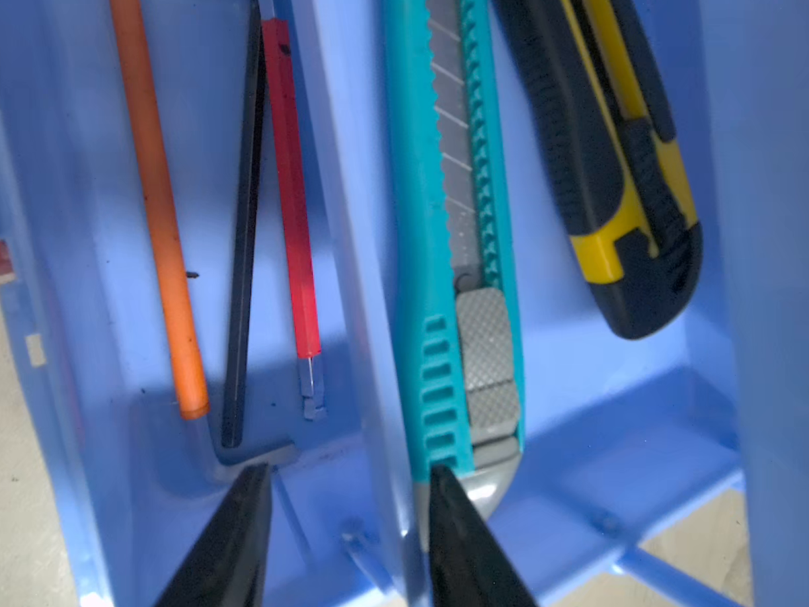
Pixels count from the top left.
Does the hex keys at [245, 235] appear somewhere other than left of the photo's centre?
no

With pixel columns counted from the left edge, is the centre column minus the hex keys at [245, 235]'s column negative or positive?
positive

